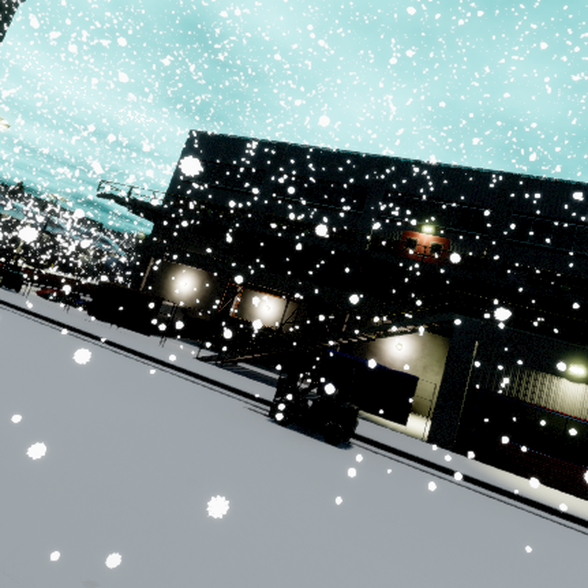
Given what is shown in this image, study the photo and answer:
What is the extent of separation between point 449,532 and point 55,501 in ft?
22.9

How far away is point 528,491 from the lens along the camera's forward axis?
1288 centimetres

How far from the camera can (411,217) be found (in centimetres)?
2665

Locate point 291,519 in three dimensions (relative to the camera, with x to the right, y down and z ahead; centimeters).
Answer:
(2, 370, 768)

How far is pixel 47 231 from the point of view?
7256cm

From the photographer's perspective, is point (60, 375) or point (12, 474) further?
point (60, 375)

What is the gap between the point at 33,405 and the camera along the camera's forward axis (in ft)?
32.5

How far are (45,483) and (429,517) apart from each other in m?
7.12

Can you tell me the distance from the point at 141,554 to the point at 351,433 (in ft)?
27.7

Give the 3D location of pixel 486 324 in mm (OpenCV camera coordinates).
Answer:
(7550, 1130, 16349)

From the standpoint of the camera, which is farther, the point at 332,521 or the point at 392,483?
the point at 392,483

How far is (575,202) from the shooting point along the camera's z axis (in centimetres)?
2271

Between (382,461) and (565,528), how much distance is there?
16.3 ft

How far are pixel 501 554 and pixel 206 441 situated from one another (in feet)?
21.4

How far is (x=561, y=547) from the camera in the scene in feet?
31.7

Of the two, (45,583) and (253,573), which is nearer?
(45,583)

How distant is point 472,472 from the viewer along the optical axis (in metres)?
13.4

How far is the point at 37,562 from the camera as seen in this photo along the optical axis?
5168mm

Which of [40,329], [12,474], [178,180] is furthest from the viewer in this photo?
[178,180]

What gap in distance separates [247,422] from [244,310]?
17.2 m

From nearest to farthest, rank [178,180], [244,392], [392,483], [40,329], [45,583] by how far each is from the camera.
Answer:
[45,583] → [392,483] → [244,392] → [40,329] → [178,180]

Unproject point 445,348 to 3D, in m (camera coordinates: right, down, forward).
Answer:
(8.77, 3.04, 24.42)

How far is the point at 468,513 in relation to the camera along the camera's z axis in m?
10.3
